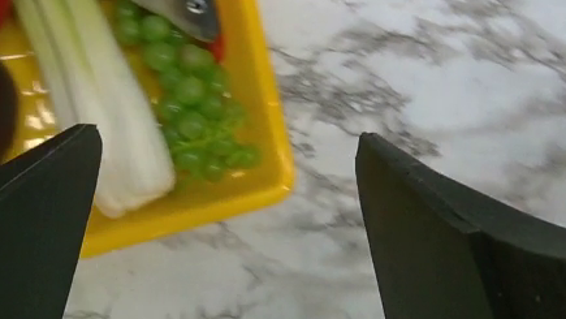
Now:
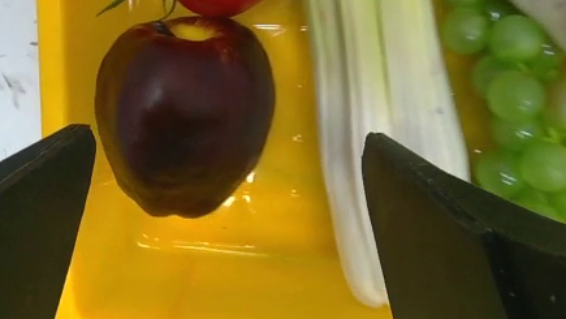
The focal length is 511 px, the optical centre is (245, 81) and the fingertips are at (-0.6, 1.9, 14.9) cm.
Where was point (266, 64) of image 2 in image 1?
[6, 74]
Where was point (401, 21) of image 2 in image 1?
[89, 31]
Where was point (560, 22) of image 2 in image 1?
[168, 10]
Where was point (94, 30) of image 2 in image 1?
out of view
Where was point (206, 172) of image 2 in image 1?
out of view
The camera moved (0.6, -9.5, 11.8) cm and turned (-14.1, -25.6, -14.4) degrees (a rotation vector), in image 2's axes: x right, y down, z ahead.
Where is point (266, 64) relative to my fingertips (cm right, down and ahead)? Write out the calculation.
Same point in image 1: (6, 74)
Lens distortion: small
Without the rotation = (6, 74) rotated by (14.1, 25.6, 14.4) degrees = (268, -78)
Parallax in y = -78 - 64 = -142 px
Pixels from centre = -78 - 81 = -159 px
Depth = (focal length · move down - pixels from centre · move ahead) / parallax = (511 · (-9.5) - (-159) · 11.8) / (-142) = (-4854.5 - (-1876.2)) / (-142) = -2978.3 / (-142) = 21.0 cm
Right of the camera = (x - centre x) · depth / focal length = (266 - 245) · 21.0 / 511 = 0.9 cm
Down from the camera = (y - centre y) · depth / focal length = (64 - 81) · 21.0 / 511 = -0.7 cm
Offset = (right, down, depth) - fingertips = (0.9, -0.7, 21.0) - (-0.6, 1.9, 14.9) = (1.5, -2.6, 6.1) cm
Between the fingers? no
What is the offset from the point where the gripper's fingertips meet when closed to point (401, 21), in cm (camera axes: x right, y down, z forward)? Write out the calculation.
Same point in image 1: (89, 31)
Lens distortion: small
Without the rotation = (89, 31) rotated by (14.1, 25.6, 14.4) degrees = (354, -109)
Parallax in y = -109 - 21 = -130 px
Pixels from centre = -109 - 81 = -190 px
Depth = (focal length · move down - pixels from centre · move ahead) / parallax = (511 · (-9.5) - (-190) · 11.8) / (-130) = (-4854.5 - (-2242)) / (-130) = -2612.5 / (-130) = 20.1 cm
Right of the camera = (x - centre x) · depth / focal length = (401 - 245) · 20.1 / 511 = 6.1 cm
Down from the camera = (y - centre y) · depth / focal length = (21 - 81) · 20.1 / 511 = -2.4 cm
Offset = (right, down, depth) - fingertips = (6.1, -2.4, 20.1) - (-0.6, 1.9, 14.9) = (6.7, -4.3, 5.2) cm
Between the fingers? no
